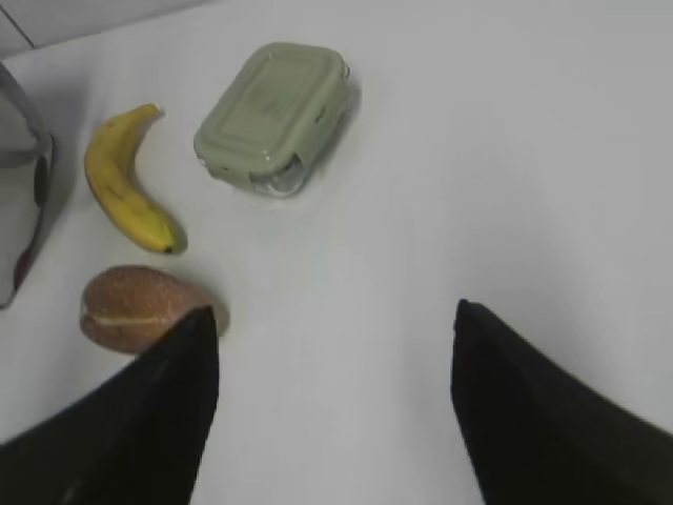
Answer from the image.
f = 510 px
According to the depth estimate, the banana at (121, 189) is 0.472 m from the camera.
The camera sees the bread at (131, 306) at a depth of 0.369 m.
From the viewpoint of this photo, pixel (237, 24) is 0.621 m away.
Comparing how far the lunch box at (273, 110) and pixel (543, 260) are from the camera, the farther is the lunch box at (273, 110).
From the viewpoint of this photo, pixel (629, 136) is 0.394 m away.
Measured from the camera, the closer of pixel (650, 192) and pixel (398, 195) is pixel (650, 192).
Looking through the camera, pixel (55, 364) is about 0.430 m away.
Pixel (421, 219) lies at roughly 0.407 m from the camera.
